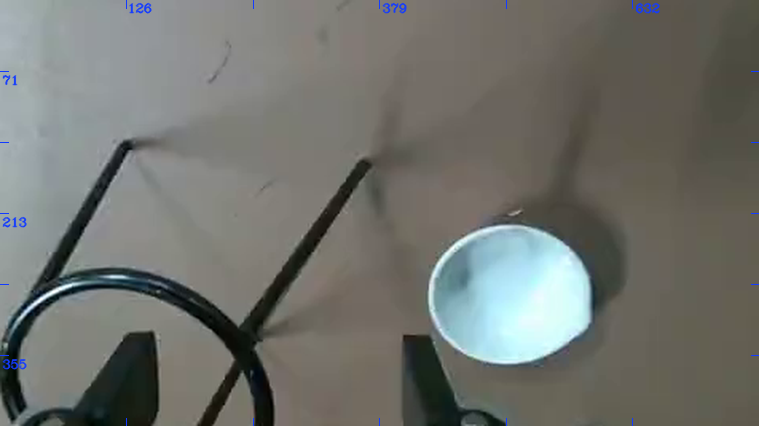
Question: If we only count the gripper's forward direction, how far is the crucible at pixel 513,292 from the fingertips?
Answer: 11.4 centimeters forward.

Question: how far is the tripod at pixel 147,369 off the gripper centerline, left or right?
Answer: Close to 2.9 centimeters to the left.

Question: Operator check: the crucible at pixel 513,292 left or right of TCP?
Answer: I'd say right.

